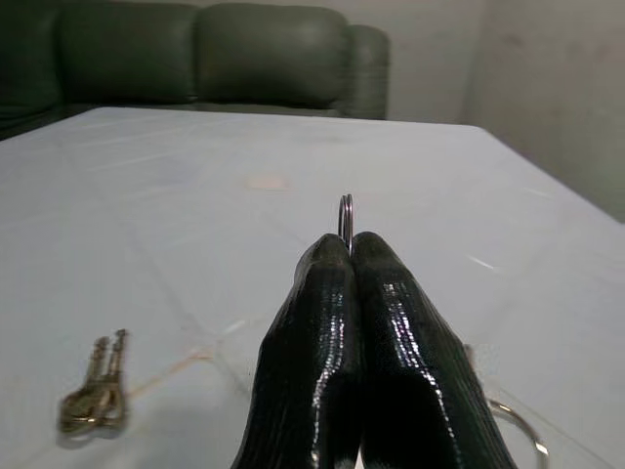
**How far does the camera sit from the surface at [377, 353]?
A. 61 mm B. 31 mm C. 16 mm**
A.

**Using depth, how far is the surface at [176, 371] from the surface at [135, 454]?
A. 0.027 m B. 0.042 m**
B.

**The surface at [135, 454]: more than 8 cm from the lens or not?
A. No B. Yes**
B.

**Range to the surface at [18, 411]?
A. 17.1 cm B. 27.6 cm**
A.

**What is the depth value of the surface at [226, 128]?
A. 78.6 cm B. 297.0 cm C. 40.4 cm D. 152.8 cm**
A.

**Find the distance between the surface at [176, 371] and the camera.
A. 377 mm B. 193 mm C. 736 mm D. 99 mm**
B.

